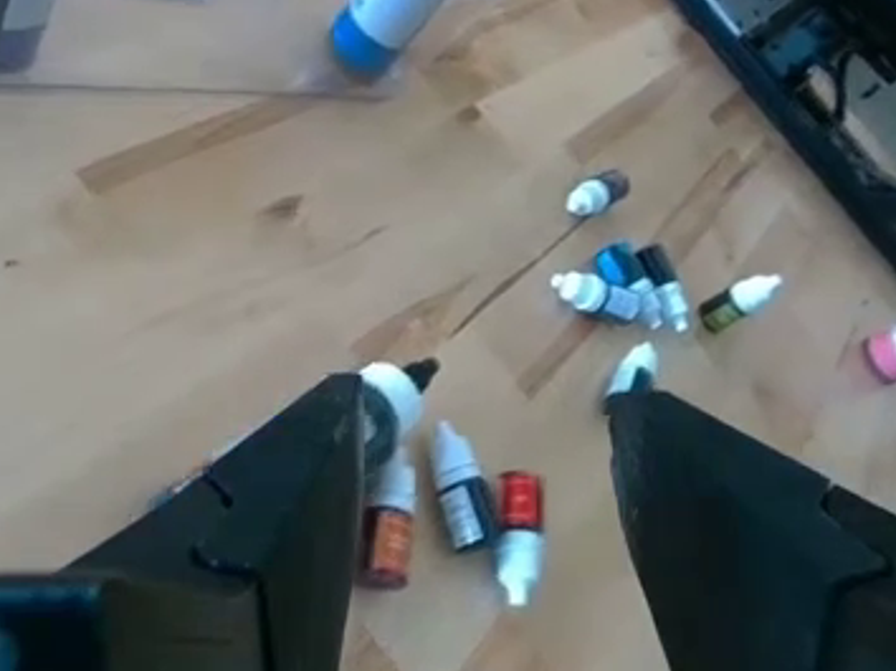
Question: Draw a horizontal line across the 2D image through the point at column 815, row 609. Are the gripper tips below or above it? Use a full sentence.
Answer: The gripper tips appear above the point at column 815, row 609 in the 2D image.

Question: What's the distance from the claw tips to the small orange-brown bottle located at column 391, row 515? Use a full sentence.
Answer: The Euclidean distance from the gripper fingertips to the small orange-brown bottle located at column 391, row 515 is 7.5 inches.

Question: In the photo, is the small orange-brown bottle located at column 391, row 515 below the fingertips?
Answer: Yes.

